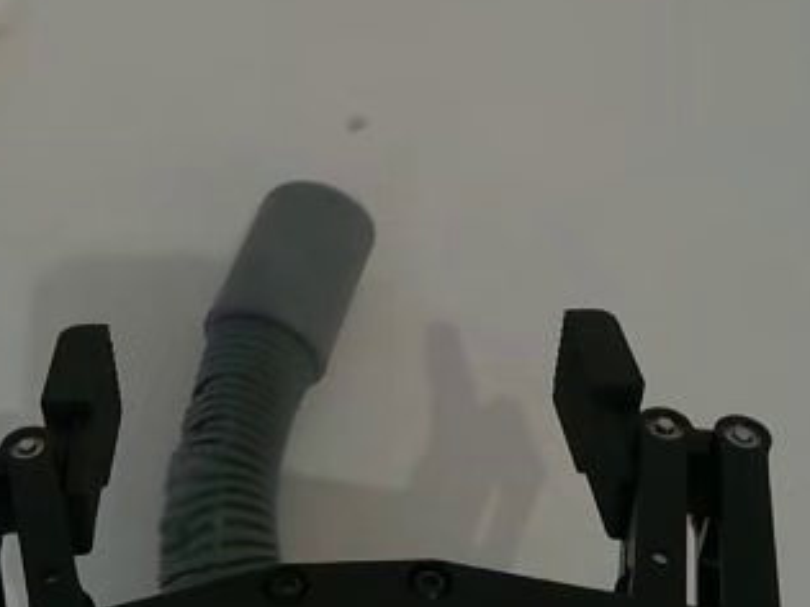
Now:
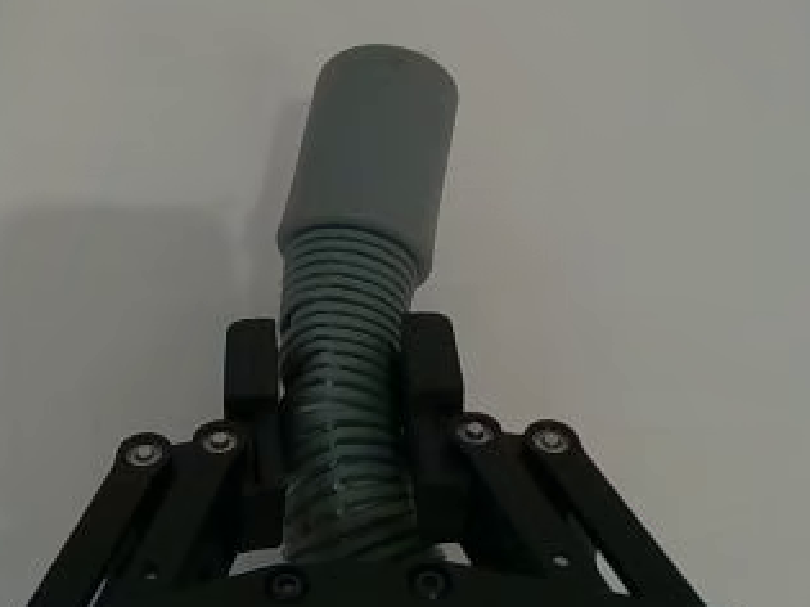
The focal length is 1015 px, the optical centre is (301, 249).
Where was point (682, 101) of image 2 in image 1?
[551, 175]
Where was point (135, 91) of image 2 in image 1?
[80, 175]
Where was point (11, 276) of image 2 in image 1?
out of view
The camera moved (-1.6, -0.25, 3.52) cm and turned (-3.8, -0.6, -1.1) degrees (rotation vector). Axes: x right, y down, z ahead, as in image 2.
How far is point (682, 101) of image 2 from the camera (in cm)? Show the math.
In image 1: (551, 175)
Lens distortion: small
With the camera's turn undone = (551, 175) rotated by (3.8, 0.6, 1.1) degrees = (566, 112)
Shift in x = 566 - 682 = -116 px
Pixels from centre = 566 - 301 = 265 px
Depth = (focal length × move right - pixels from centre × move ahead) / shift = (1015 × (-1.6) - 265 × 3.52) / (-116) = (-1624 - 932.8) / (-116) = -2556.8 / (-116) = 22.0 cm
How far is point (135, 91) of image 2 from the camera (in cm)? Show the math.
In image 1: (80, 175)
Lens distortion: small
With the camera's turn undone = (80, 175) rotated by (3.8, 0.6, 1.1) degrees = (92, 103)
Shift in x = 92 - 135 = -43 px
Pixels from centre = 92 - 301 = -209 px
Depth = (focal length × move right - pixels from centre × move ahead) / shift = (1015 × (-1.6) - (-209) × 3.52) / (-43) = (-1624 - (-735.68)) / (-43) = -888.32 / (-43) = 20.7 cm
